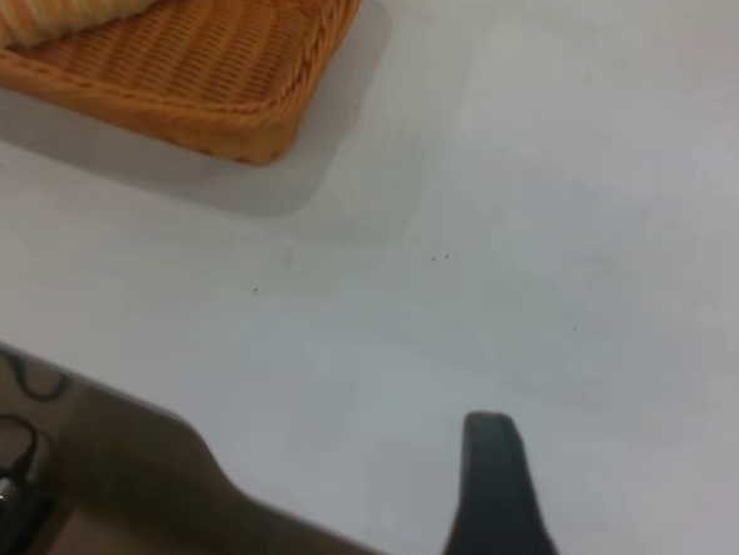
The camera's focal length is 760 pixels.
depth from camera for the spot at x=528, y=188
Answer in inches.

20 in

How far away from the viewer does the spot at x=356, y=496 sit in inches?

16 in

Between the basket at x=236, y=88 and the spot at x=67, y=95, what's the distance in inches?

5 in

How far does the basket at x=236, y=88 lie from the point of view of this shot in inches?

20 in

